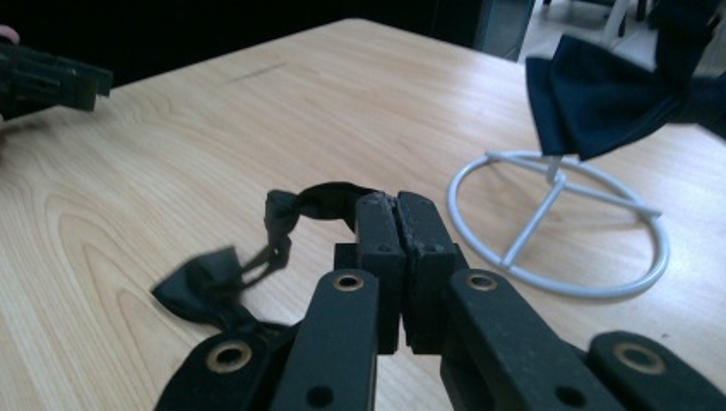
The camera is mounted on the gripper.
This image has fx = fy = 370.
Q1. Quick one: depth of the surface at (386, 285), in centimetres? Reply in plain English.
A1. Looking through the camera, the surface at (386, 285) is about 7.9 cm away.

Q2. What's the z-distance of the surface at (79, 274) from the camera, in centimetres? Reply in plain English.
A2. The range from the camera to the surface at (79, 274) is 20.6 cm.

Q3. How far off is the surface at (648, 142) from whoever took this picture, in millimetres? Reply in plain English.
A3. The camera is separated from the surface at (648, 142) by 320 mm.

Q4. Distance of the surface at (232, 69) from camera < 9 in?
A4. No.

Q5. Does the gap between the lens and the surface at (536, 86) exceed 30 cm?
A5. No.

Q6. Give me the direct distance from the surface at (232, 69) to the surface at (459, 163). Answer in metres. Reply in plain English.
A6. distance from the surface at (232, 69) to the surface at (459, 163) is roughly 0.289 m

